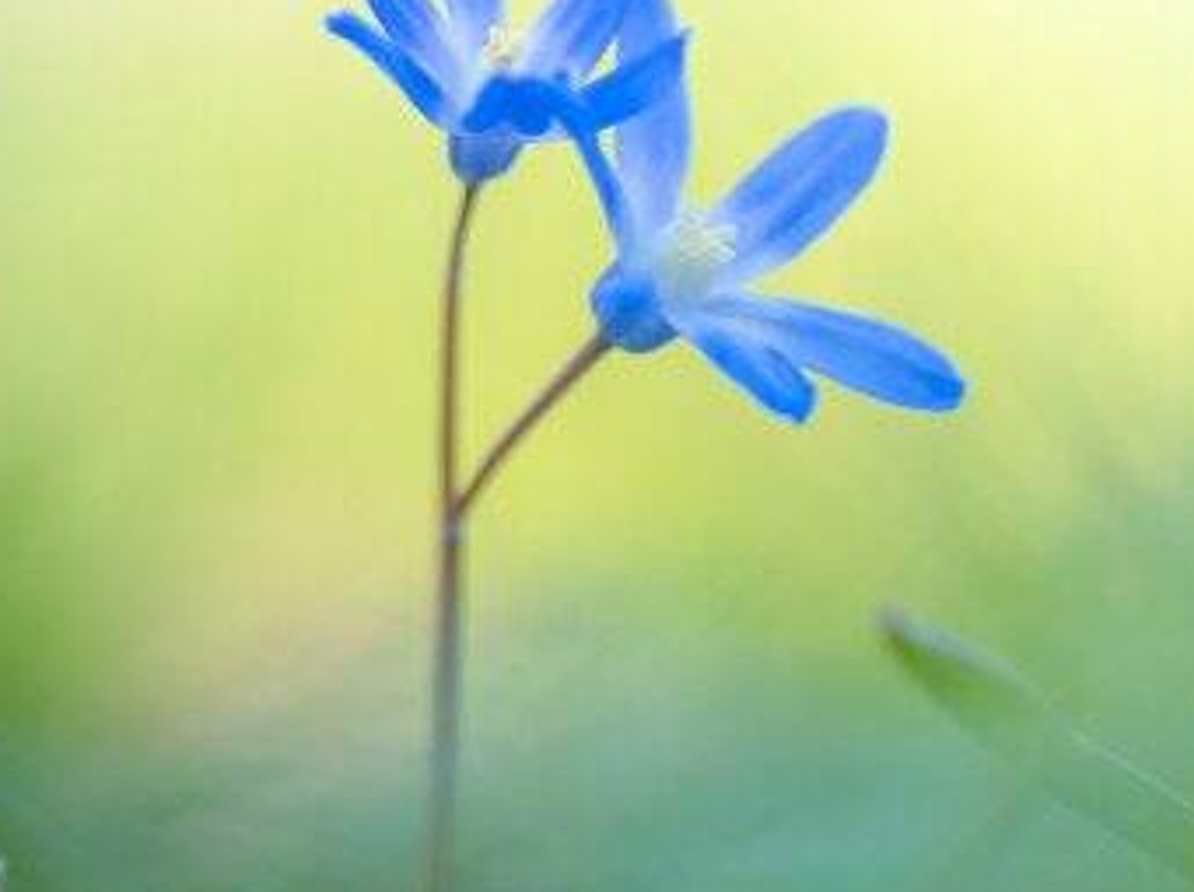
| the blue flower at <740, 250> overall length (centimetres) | 3.0 |
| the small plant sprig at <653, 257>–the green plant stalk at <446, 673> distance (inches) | 1.6 |
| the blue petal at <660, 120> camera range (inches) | 11.8 |
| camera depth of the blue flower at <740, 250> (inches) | 11.8 |
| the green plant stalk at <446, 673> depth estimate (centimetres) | 26.6 |
